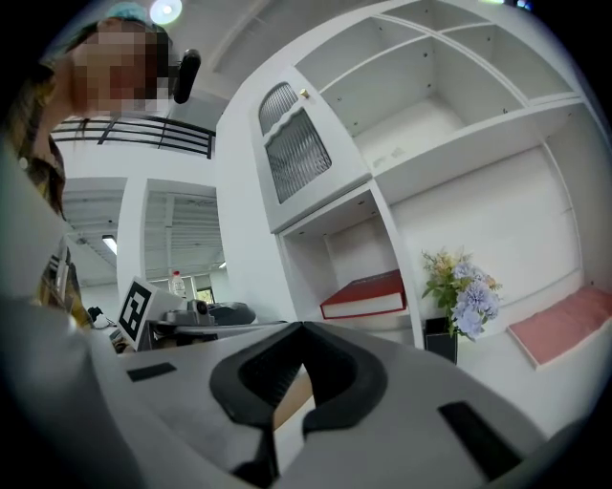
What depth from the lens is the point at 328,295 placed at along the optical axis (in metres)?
0.476

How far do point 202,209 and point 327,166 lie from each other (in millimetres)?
2248

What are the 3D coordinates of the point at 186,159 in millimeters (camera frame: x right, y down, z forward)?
(-1315, -971, 1178)

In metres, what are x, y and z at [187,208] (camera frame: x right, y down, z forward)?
(-1.661, -0.552, 1.663)

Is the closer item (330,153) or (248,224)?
(330,153)

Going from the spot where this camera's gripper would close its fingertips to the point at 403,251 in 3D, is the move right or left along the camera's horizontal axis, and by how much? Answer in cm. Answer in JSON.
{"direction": "right", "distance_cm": 17.0}

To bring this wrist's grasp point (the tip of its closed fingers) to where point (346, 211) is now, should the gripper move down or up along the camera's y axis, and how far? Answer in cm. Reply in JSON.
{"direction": "up", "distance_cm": 14.0}

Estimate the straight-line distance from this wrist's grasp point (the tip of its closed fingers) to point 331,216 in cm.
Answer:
27.7

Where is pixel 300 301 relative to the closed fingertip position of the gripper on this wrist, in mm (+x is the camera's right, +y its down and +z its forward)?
(-8, 92, 271)

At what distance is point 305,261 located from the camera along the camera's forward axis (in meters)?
0.437

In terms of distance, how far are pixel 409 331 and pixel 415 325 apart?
0.929 ft

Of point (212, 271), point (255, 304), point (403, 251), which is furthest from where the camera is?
point (212, 271)

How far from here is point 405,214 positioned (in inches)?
15.07

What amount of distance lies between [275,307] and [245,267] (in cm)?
39.8

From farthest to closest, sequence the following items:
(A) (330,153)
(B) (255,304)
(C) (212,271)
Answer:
(C) (212,271) > (B) (255,304) > (A) (330,153)

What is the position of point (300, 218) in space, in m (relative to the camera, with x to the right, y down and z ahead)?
(-0.014, -0.072, 0.347)

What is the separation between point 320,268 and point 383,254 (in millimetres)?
216

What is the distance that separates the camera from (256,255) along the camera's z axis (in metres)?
0.917

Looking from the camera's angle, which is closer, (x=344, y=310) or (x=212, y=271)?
(x=344, y=310)

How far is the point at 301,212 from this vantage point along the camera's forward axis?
32.7 cm

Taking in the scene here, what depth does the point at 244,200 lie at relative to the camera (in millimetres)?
999

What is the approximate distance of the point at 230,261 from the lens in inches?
46.63

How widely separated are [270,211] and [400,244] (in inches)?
12.99

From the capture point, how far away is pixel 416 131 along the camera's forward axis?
32.1cm

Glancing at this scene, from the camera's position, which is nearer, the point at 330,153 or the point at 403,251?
the point at 403,251

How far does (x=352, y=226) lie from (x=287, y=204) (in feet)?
0.862

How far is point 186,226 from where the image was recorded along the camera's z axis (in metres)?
2.022
